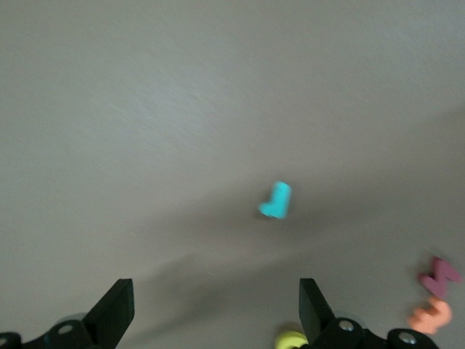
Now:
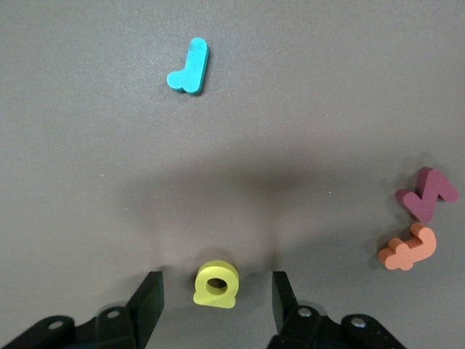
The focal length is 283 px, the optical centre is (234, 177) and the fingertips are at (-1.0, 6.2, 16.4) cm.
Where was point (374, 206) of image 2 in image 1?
[401, 285]
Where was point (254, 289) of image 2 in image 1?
out of view
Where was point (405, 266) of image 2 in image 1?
[430, 330]
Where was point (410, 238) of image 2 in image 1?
[429, 308]
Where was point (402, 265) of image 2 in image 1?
[427, 329]
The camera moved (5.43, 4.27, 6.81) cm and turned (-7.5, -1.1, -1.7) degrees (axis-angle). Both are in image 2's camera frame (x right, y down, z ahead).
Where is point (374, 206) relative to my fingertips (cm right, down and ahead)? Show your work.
In image 1: (401, 285)
Lens distortion: small
With the camera's turn undone = (401, 285) rotated by (7.5, 1.1, 1.7) degrees = (399, 250)
Disparity in y = 250 - 206 = 44 px
Pixels from centre = 250 - 177 = 73 px
Depth = (focal length * move down - pixels from centre * move ahead) / disparity = (283 * 4.27 - 73 * 6.81) / 44 = (1208.41 - 497.13) / 44 = 711.28 / 44 = 16.2 cm
Right of the camera = (x - centre x) * depth / focal length = (374 - 234) * 16.2 / 283 = 8.0 cm
Down from the camera = (y - centre y) * depth / focal length = (206 - 177) * 16.2 / 283 = 1.7 cm
Offset = (right, down, depth) - fingertips = (8.0, 1.7, 16.2) - (-1.0, 6.2, 16.4) = (9.0, -4.5, -0.2) cm
If I closed now, would that point be between the fingertips? no
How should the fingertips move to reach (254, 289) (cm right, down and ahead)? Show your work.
In image 1: out of view, so can't triangulate
Estimated depth ≈ 16.3 cm
Right of the camera = (x - centre x) * depth / focal length = (254 - 234) * 16.3 / 283 = 1.2 cm
Down from the camera = (y - centre y) * depth / focal length = (289 - 177) * 16.3 / 283 = 6.5 cm
Offset = (right, down, depth) - fingertips = (1.2, 6.5, 16.3) - (-1.0, 6.2, 16.4) = (2.2, 0.3, -0.1) cm
If I closed now, would that point be between the fingertips? maybe
